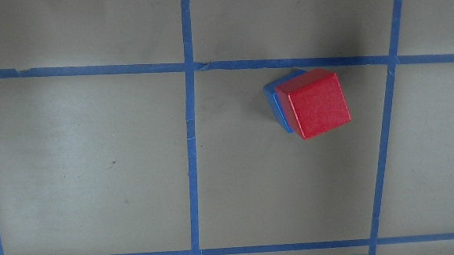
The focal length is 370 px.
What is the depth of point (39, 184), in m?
0.440
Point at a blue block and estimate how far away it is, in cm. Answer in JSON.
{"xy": [268, 89], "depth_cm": 40.5}
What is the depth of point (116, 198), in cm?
45.1
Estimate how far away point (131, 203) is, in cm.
45.4
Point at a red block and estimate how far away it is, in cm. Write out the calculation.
Pixel: (311, 97)
Edge pixels: (302, 74), (325, 131)
Span in the image = √((325 − 302)² + (131 − 74)²) = 61 px
Real span ≈ 6.1 cm
Depth = focal length × real span ÷ span in the image = 370 × 6.1 ÷ 61 = 37.0 cm
